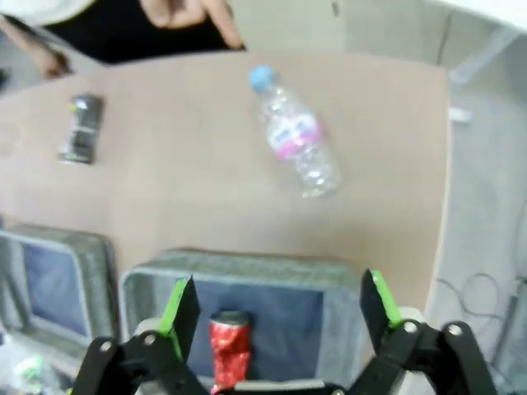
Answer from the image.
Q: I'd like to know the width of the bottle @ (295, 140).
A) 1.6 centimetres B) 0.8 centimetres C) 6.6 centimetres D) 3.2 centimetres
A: C
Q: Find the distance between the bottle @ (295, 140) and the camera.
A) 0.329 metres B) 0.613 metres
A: A
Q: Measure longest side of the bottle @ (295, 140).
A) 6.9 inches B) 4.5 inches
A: A
